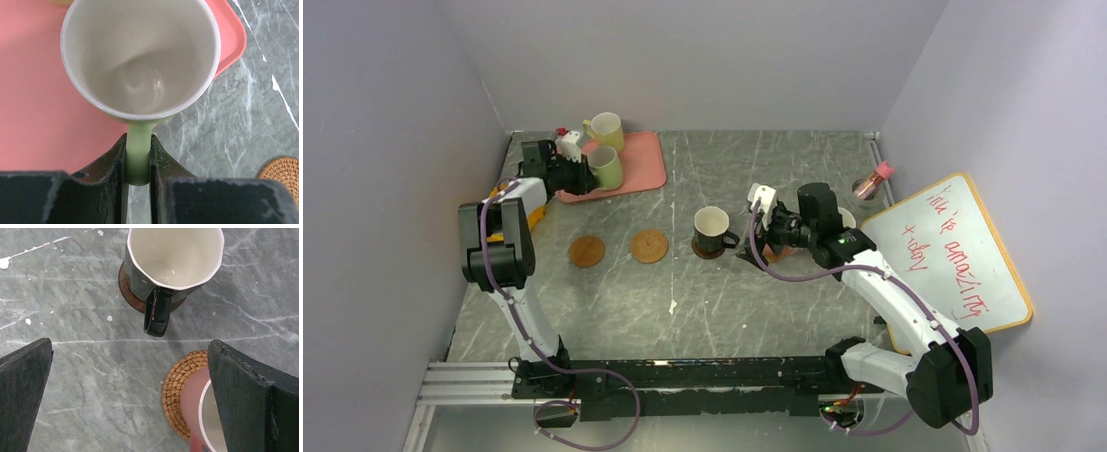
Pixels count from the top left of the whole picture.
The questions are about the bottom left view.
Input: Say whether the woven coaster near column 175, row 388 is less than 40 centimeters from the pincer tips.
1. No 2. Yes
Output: 2
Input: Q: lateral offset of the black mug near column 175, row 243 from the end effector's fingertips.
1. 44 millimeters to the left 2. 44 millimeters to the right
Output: 2
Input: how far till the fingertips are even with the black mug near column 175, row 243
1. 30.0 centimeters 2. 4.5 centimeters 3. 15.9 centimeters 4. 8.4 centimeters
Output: 3
